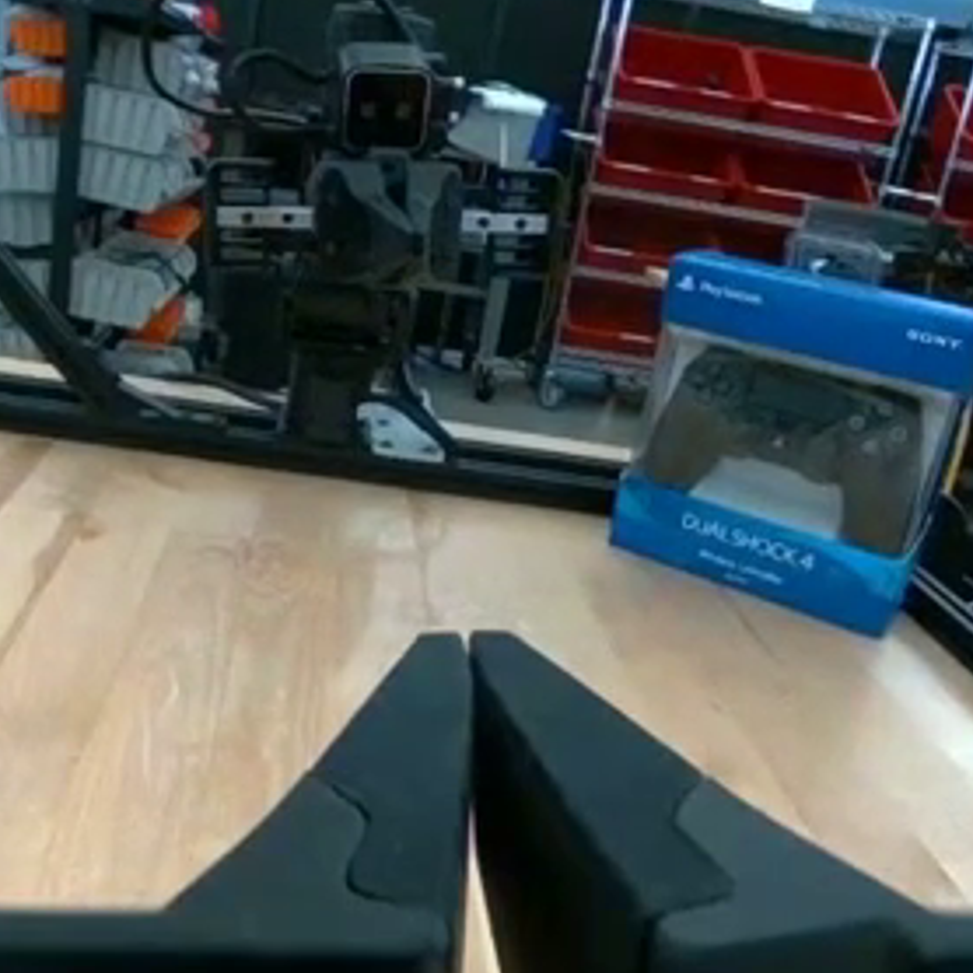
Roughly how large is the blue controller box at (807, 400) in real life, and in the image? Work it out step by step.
Actual size ~ 17.9 cm
Edges: (762, 593), (836, 280)
Apparent size = sqrt((836 - 762)**2 + (593 - 280)**2) = 322 px
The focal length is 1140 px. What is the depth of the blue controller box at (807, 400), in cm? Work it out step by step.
Depth = focal length * actual size / apparent size = 1140 * 17.9 / 322 = 63.4 cm
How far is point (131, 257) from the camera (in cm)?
272.7
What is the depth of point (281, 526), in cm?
64.9
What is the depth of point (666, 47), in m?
3.802
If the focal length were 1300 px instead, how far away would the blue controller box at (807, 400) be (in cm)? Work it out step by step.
Depth = focal length * actual size / apparent size = 1300 * 17.9 / 322 = 72.3 cm
